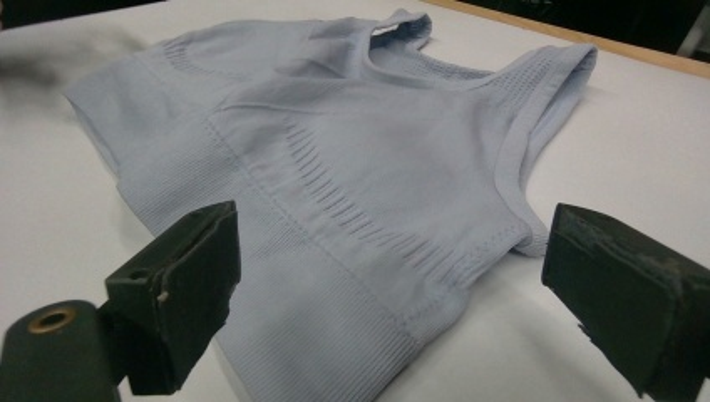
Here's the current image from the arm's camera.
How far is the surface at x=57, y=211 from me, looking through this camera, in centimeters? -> About 20.2 cm.
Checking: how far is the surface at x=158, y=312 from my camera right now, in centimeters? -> I'd say 6.0 cm.
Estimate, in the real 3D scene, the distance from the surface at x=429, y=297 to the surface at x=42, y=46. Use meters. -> It comes to 0.477 m.
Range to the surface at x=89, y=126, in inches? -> Close to 10.2 in.
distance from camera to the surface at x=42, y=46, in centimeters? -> Its depth is about 38.5 cm.
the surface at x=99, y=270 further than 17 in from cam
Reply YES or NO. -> NO
